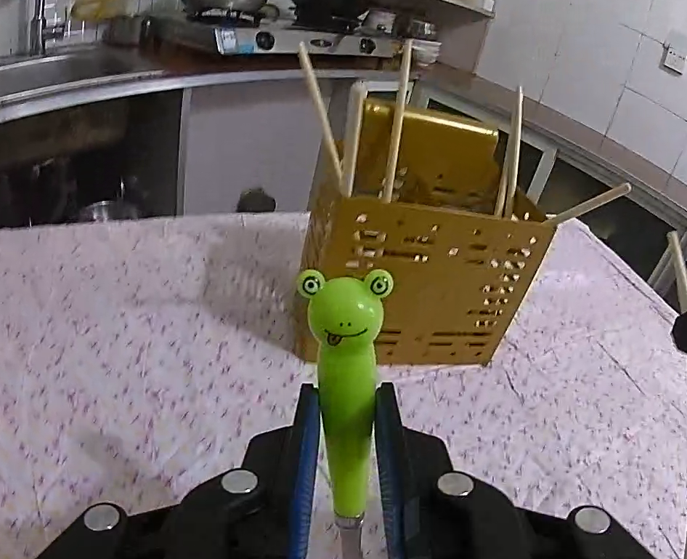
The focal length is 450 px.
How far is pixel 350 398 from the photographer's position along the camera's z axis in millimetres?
115

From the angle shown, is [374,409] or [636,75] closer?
[374,409]

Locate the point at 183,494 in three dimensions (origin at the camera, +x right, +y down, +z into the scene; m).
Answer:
(-0.085, 0.114, 0.209)

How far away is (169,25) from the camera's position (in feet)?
3.288

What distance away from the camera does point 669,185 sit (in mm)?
1238

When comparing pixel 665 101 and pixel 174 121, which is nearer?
pixel 174 121

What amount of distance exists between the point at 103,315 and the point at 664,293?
56.85 inches

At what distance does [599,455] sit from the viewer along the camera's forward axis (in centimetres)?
28.5

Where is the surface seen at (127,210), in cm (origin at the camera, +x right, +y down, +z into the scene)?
(-58.3, -18.8, 110.5)

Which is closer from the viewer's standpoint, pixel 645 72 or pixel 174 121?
pixel 174 121

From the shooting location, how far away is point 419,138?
0.302 metres

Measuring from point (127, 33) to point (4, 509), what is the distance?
1.305 meters

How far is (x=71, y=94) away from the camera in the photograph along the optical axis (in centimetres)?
65.6

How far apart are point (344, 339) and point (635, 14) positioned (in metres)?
1.985

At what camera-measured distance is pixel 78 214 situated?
1053mm

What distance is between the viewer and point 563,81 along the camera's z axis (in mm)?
1618

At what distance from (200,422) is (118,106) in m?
0.839

